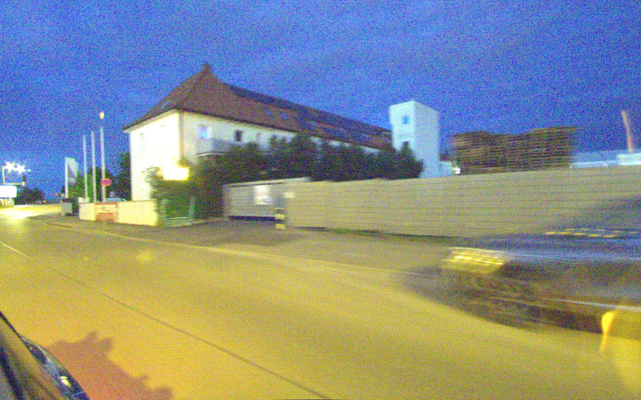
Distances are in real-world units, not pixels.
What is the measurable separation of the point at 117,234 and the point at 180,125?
422 inches

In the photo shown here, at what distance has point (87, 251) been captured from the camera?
899 cm

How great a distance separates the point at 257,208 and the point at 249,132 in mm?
9369

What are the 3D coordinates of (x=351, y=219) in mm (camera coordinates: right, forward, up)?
(1429, 13137, -804)

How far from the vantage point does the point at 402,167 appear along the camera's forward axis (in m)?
39.4

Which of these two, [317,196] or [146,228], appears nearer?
[317,196]

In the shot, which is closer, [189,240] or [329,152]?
[189,240]

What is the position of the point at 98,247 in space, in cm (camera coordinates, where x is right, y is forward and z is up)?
(-639, 980, -139)

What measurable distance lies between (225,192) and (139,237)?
889 cm

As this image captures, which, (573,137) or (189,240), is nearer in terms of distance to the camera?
(189,240)

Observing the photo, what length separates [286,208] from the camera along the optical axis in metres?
15.5

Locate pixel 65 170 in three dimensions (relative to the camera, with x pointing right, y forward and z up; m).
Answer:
(-32.96, 43.91, 3.70)

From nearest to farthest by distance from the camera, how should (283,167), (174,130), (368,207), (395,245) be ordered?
(395,245) → (368,207) → (174,130) → (283,167)

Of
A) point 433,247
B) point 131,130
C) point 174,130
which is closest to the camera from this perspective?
point 433,247

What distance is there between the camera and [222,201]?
22159 millimetres

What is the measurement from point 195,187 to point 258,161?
5541mm

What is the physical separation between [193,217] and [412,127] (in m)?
32.8

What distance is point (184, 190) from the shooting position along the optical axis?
65.3 ft

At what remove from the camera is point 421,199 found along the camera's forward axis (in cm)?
1122

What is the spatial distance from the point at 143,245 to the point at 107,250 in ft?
4.03

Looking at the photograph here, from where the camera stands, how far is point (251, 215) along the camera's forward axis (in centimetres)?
2123

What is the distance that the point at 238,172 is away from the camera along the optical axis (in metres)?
23.0

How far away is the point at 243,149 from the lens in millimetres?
23451
